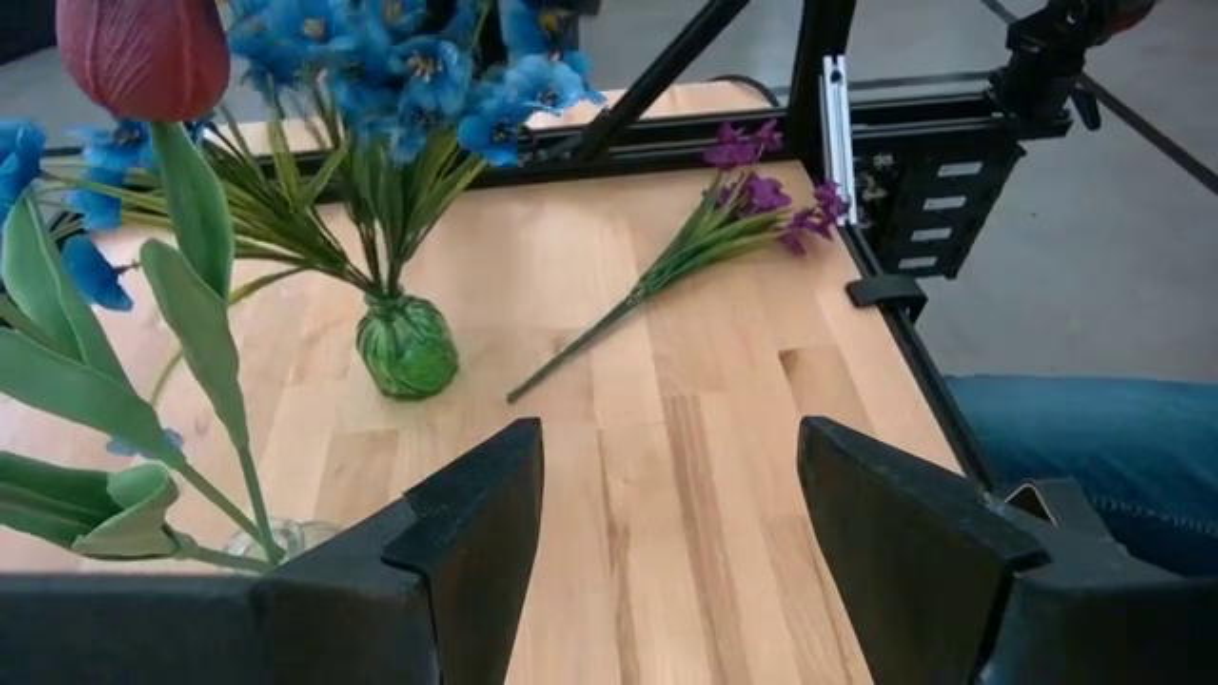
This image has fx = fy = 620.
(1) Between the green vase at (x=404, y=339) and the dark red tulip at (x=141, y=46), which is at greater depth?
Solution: the green vase
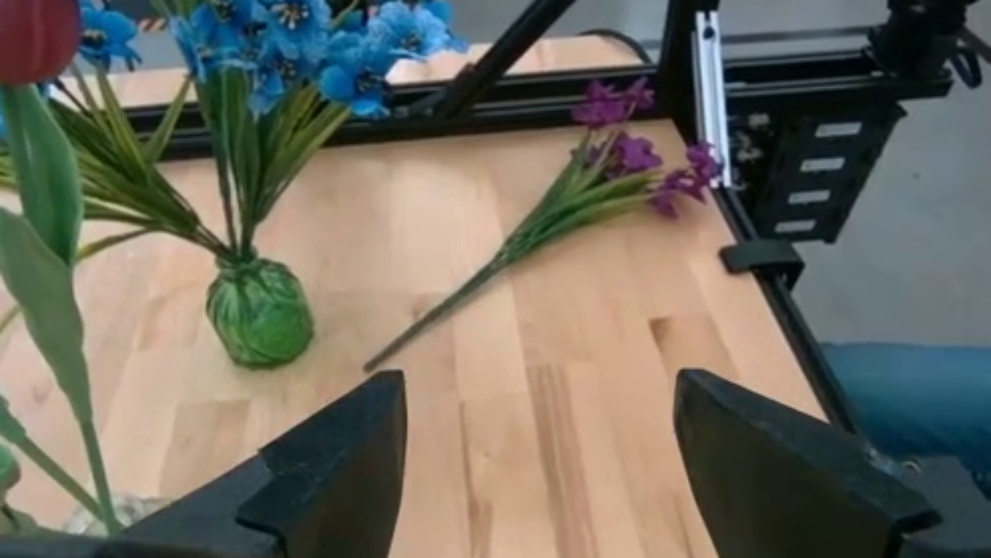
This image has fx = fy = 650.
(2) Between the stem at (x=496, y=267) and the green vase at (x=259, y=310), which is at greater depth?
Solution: the stem
